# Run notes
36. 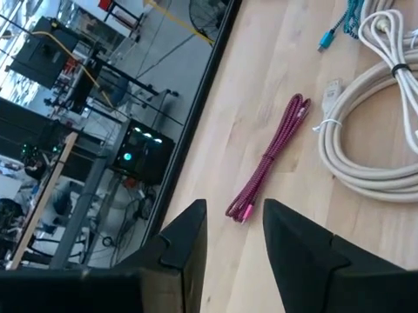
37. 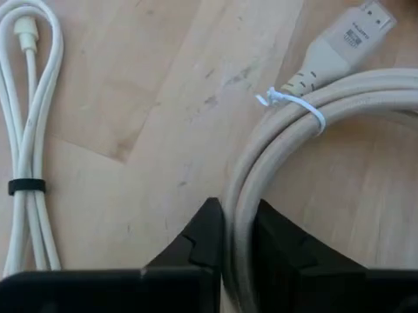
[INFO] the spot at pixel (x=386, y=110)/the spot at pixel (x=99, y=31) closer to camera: spot at pixel (x=386, y=110)
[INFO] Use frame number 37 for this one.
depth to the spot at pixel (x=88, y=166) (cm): 11
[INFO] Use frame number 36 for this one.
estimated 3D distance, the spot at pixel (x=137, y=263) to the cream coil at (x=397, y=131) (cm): 25
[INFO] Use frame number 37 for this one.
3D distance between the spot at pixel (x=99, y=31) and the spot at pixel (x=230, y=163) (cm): 8
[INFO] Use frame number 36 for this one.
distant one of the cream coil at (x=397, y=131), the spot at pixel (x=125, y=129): spot at pixel (x=125, y=129)
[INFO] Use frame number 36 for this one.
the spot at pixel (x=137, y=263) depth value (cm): 6
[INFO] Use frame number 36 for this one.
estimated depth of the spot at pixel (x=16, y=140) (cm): 264
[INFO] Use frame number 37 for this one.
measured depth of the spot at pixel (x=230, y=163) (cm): 11
